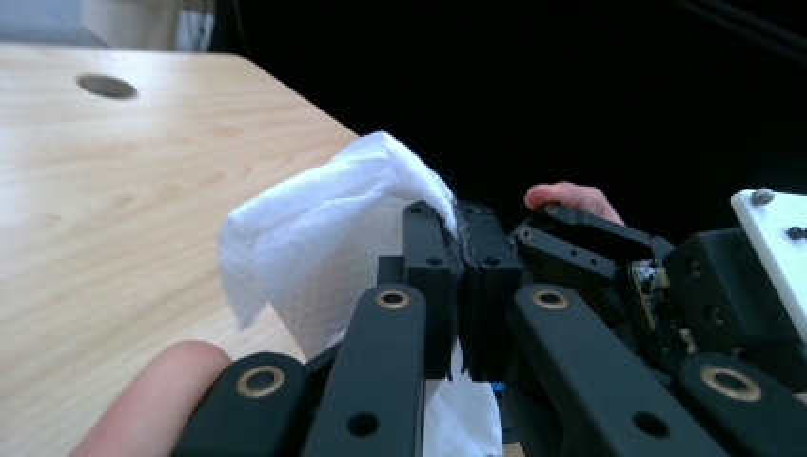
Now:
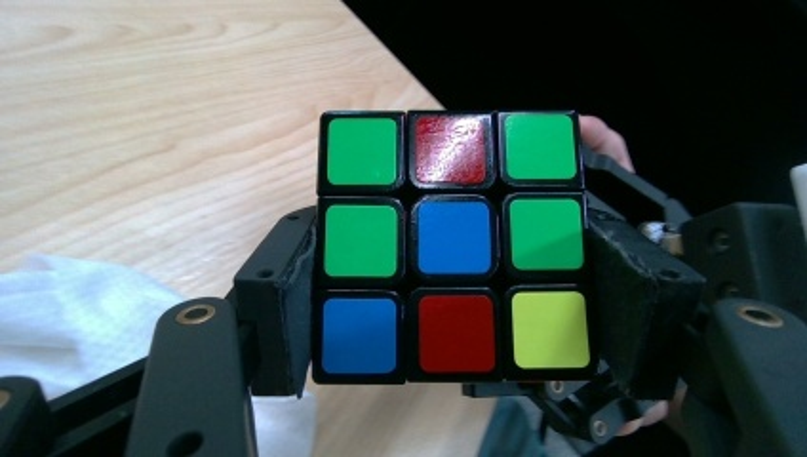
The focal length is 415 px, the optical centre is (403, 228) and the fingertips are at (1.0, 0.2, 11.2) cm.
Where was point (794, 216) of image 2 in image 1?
[745, 237]
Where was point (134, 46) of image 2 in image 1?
[178, 199]
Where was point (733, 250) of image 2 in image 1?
[706, 275]
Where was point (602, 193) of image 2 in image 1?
[586, 243]
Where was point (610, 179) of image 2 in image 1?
[592, 231]
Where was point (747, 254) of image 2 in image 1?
[717, 276]
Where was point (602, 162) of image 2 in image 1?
[581, 218]
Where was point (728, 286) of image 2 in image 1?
[711, 308]
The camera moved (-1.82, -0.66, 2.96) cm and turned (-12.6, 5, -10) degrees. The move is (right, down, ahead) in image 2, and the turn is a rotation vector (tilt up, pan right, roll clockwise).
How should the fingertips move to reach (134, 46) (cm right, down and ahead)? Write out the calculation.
In image 1: (178, 199)
Lens distortion: small
With the camera's turn undone = (178, 199) rotated by (12.6, -5, 10) degrees = (133, 53)
Shift in y = 53 - 46 = 7 px, too small to triangulate
Estimated depth ≈ 26.7 cm
Right of the camera ≈ -17.5 cm
Down from the camera ≈ -11.9 cm
From the fingertips = (right, down, depth) - fingertips = (-17.5, -11.9, 26.7) - (1.0, 0.2, 11.2) = (-18.5, -12.1, 15.5) cm
Would closing now pinch that exact spot? no
